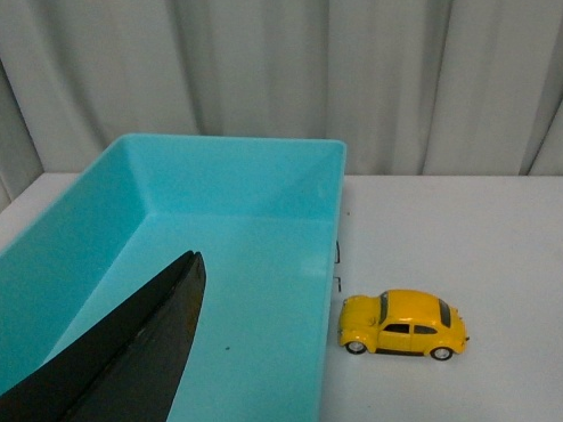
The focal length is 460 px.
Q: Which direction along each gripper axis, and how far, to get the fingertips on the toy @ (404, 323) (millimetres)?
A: right: 43 millimetres, down: 223 millimetres, forward: 169 millimetres
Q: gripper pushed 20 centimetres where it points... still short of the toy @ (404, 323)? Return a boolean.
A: false
